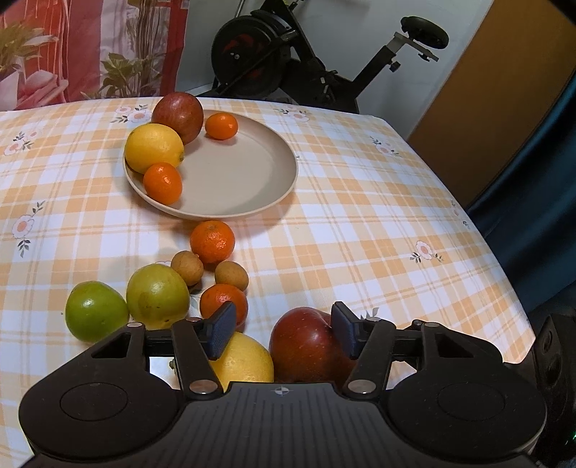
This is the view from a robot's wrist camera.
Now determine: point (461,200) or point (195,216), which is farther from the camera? point (461,200)
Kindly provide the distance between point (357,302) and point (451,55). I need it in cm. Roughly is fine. 133 centimeters
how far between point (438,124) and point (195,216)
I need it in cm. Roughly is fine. 79 centimeters
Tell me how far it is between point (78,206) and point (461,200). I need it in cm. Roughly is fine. 99 centimeters
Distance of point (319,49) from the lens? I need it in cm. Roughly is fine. 115 centimeters
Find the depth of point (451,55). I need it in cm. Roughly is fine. 84 centimeters
